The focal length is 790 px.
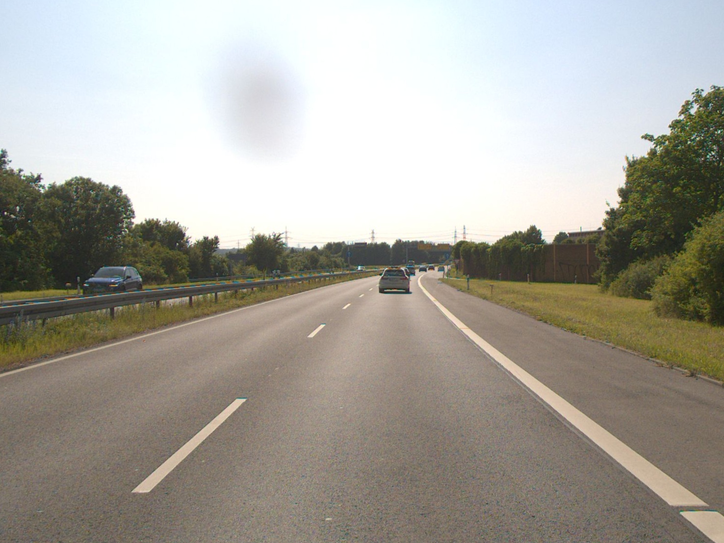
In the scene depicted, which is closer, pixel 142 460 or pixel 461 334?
pixel 142 460

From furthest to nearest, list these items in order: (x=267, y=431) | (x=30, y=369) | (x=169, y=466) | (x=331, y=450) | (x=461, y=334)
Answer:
1. (x=461, y=334)
2. (x=30, y=369)
3. (x=267, y=431)
4. (x=331, y=450)
5. (x=169, y=466)

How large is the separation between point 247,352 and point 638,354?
23.5 ft

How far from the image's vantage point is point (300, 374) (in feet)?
38.3

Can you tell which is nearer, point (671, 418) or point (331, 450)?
point (331, 450)

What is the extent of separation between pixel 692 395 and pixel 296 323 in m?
13.9

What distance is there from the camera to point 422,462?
21.2 feet

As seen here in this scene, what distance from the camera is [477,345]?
16.3 m

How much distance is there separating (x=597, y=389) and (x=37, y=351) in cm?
965

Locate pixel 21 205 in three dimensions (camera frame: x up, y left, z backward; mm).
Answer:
(4685, 25279, -60295)

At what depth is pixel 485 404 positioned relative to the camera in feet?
29.8

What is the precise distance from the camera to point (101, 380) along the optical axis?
36.4ft

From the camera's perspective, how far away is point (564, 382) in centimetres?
1089

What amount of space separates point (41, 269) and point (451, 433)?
5780 centimetres

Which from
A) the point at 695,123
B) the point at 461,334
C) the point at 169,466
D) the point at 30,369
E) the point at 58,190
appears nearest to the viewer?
the point at 169,466

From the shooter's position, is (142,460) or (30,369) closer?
(142,460)

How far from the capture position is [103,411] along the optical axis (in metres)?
8.73

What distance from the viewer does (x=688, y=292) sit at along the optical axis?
78.6 ft

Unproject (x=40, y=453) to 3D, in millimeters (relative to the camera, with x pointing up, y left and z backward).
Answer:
(-1454, 2694, -6814)

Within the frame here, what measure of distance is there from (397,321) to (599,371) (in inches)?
481

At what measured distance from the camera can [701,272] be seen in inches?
891

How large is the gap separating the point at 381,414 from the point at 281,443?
5.16ft

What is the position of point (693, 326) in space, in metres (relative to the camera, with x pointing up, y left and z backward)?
(-1.47, -9.23, -21.63)
